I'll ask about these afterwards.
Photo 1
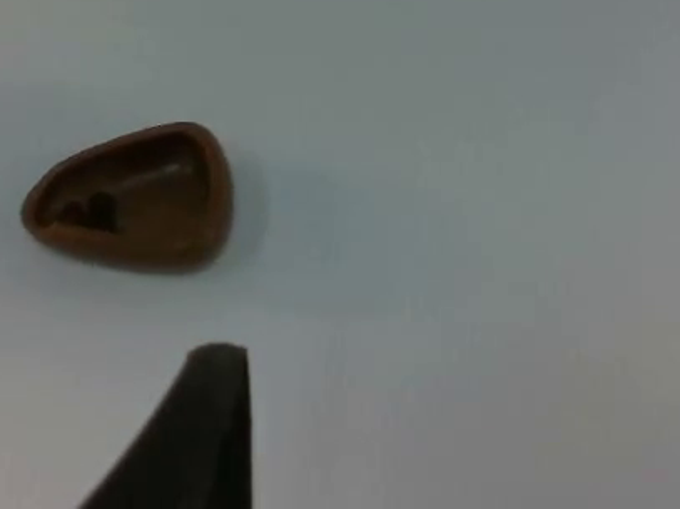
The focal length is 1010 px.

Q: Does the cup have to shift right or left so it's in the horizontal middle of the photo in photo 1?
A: right
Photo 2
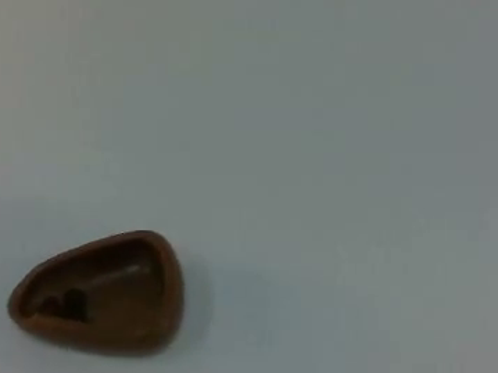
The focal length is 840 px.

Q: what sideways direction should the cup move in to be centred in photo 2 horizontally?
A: right
